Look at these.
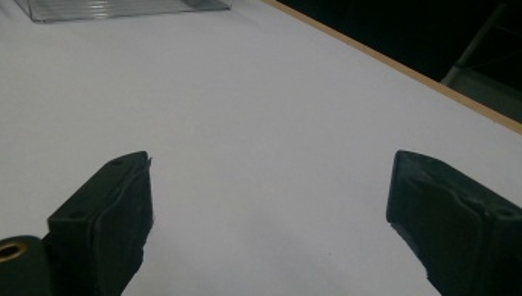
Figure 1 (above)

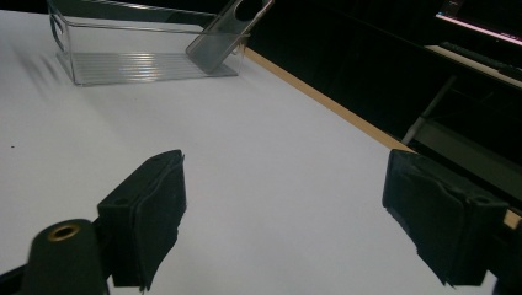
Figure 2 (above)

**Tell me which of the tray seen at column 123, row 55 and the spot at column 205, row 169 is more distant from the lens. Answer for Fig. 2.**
tray seen at column 123, row 55

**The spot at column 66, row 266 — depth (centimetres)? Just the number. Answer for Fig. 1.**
6.1

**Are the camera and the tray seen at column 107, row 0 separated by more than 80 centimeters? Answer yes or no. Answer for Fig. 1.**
No.

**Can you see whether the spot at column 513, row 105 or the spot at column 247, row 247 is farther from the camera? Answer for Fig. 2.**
spot at column 513, row 105

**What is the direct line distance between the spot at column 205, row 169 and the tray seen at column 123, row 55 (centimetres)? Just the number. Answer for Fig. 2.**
19.2

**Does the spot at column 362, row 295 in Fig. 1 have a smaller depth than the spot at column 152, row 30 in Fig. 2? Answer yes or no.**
Yes.

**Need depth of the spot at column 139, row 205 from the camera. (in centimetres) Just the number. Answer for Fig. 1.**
8.3

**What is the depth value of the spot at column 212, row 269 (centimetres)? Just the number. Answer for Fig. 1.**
15.9

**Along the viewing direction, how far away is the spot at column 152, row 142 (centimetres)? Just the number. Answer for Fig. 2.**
27.4

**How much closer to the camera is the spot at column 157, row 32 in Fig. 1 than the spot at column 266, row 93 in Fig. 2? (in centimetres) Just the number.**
10.4

